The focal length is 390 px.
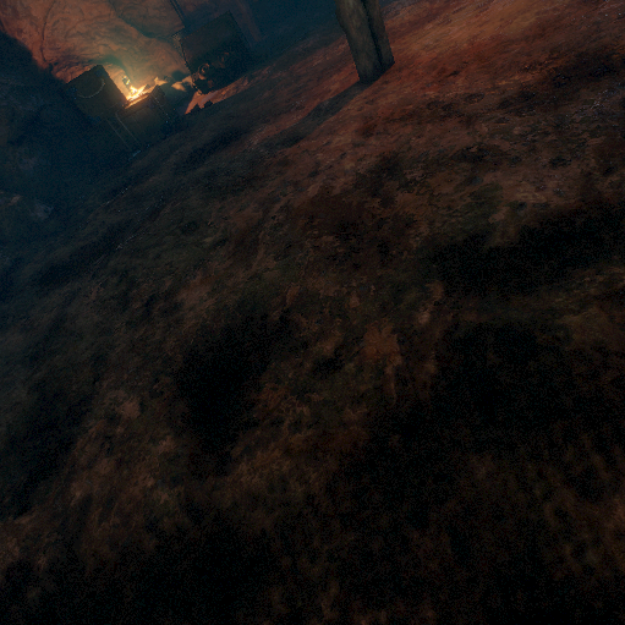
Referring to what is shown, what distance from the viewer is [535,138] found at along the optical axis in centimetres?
307

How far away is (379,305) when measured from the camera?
2.72 meters

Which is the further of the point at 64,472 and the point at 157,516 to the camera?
the point at 64,472

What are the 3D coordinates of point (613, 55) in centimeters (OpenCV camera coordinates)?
(264, -226, 330)

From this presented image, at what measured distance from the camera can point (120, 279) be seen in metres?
4.44

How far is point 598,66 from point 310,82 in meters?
4.66

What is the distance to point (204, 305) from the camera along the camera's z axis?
3.55 m

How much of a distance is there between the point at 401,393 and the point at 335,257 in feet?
4.47

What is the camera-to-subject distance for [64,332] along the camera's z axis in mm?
4398

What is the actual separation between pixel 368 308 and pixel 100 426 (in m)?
2.27

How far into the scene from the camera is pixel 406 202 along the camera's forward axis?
3249 mm

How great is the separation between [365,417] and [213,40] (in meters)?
10.2

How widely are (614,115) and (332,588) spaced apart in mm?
3615

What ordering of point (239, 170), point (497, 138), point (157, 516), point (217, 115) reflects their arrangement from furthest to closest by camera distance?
point (217, 115) > point (239, 170) > point (497, 138) > point (157, 516)

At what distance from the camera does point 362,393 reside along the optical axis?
2353 mm

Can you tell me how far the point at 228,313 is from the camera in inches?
132

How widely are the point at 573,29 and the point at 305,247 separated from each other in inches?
143

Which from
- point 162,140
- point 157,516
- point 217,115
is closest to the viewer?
point 157,516

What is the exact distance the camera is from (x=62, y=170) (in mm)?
9894

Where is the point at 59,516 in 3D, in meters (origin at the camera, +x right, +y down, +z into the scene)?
(-1.69, 1.35, 2.71)

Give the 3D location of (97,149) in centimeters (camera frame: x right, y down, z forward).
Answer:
(-517, -393, 906)

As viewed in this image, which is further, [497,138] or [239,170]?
[239,170]

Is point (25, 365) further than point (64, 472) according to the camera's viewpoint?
Yes
